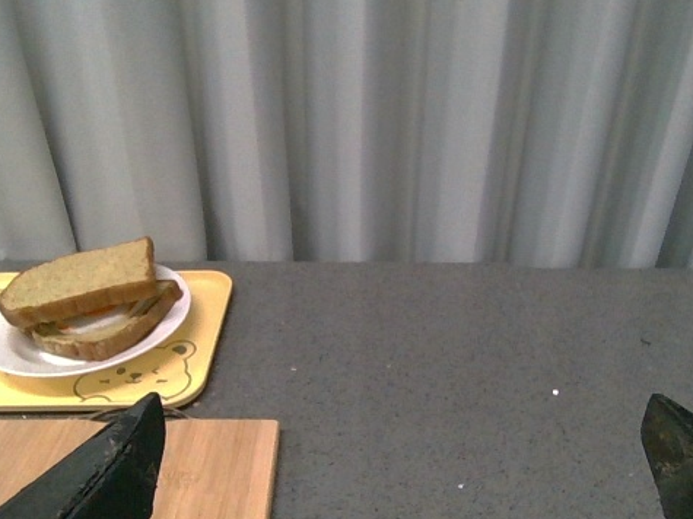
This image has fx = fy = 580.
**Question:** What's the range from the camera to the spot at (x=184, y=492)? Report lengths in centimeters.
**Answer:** The camera is 39.9 centimeters from the spot at (x=184, y=492).

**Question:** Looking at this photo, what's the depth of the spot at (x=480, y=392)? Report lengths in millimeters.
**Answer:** The depth is 518 millimeters.

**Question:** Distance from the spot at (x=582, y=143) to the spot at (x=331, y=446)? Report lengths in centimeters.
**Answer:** Straight line: 45.0 centimeters.

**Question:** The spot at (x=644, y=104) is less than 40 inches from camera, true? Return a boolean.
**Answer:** true

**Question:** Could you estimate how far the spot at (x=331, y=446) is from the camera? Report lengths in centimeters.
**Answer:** Looks like 46.1 centimeters.

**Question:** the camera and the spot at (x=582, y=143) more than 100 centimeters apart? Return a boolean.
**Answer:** false

